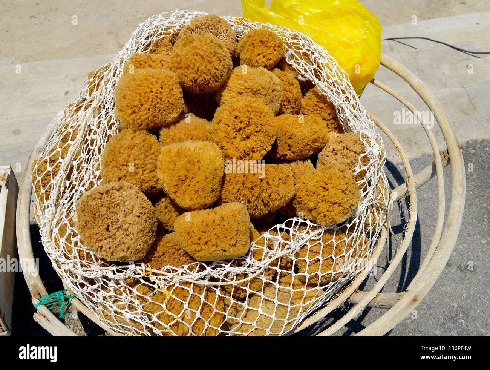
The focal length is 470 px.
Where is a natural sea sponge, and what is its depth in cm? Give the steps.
Pixel: (115, 221)
Endpoints: (83, 195), (149, 248)
Apparent size = √((149 − 83)² + (248 − 195)²) = 85 px
Physical size ≈ 12.2 cm
Depth = focal length × physical size / apparent size = 470 × 12.2 / 85 = 67.5 cm
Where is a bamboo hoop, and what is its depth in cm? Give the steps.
Pixel: (349, 294)
Endpoints: (26, 277), (462, 208)
Apparent size = √((462 − 26)² + (277 − 208)²) = 441 px
Physical size ≈ 74.1 cm
Depth = focal length × physical size / apparent size = 470 × 74.1 / 441 = 79.0 cm
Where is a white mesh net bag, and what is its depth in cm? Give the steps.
Pixel: (216, 284)
Endpoints: (37, 201), (377, 235)
Apparent size = √((377 − 37)² + (235 − 201)²) = 342 px
Physical size ≈ 55.3 cm
Depth = focal length × physical size / apparent size = 470 × 55.3 / 342 = 76.0 cm
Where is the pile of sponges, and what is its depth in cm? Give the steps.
Pixel: (222, 164)
Endpoints: (117, 86), (354, 257)
Apparent size = √((354 − 117)² + (257 − 86)²) = 292 px
Physical size ≈ 45.5 cm
Depth = focal length × physical size / apparent size = 470 × 45.5 / 292 = 73.2 cm
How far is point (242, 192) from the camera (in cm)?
70.9
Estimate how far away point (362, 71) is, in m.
0.96
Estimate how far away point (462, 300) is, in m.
1.03
